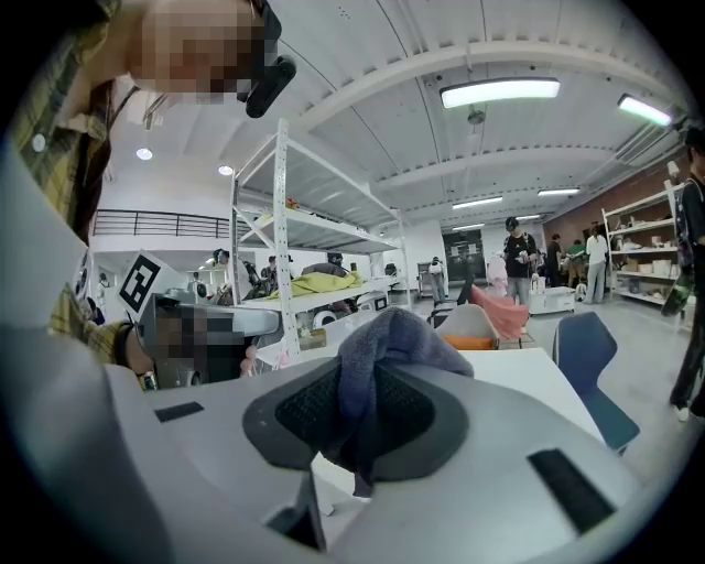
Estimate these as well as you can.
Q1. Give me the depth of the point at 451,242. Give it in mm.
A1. It's 5883 millimetres away.

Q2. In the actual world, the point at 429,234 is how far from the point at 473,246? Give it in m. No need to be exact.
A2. Somewhere around 1.86 metres.

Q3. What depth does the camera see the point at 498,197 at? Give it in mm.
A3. It's 2929 millimetres away.

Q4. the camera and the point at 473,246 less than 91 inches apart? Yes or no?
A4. No.

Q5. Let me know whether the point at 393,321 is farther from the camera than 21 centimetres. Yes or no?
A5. No.

